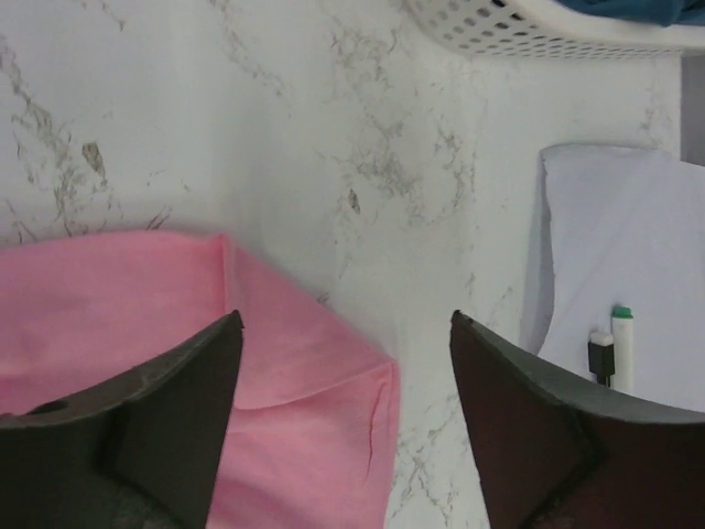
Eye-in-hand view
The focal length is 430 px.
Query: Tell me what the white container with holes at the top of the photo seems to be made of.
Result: It seems to be made of plastic.
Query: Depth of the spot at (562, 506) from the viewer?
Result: about 7.2 cm
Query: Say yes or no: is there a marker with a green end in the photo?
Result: Yes, there is a white marker with a green end on the right side.
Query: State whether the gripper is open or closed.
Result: The gripper is open.
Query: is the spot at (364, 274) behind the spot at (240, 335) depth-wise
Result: yes
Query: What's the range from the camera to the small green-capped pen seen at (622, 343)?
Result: about 30.9 cm
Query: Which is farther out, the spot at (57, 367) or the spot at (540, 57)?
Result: the spot at (540, 57)
